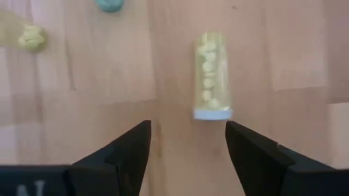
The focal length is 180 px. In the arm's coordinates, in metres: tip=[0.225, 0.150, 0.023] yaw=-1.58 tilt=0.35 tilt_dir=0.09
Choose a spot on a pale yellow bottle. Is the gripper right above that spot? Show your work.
Pale yellow bottle: at (211, 76)
Going straight down, the gripper lands at: (189, 120)
Gap right in the picture ≈ 0.018 m
Gap up in the picture ≈ 0.036 m
Picture right, in the arm's axes = (cos(yaw), sin(yaw)) = (cos(-1.58), sin(-1.58)) = (-0.009, -1.000)
Picture up, in the arm's axes = (-sin(yaw), cos(yaw)) = (1.000, -0.009)
Move = gap right × picture right + gap up × picture up = 0.018 × (-0.009, -1.000) + 0.036 × (1.000, -0.009) = (0.036, -0.018) m
New position = tip + move = (0.225, 0.150) + (0.036, -0.018) = (0.261, 0.132) m
Distance to move = √(0.036² + (-0.018)²) = 0.040 m
Lined up (within 0.02 m)? 0.040 ≥ 0.02, so no
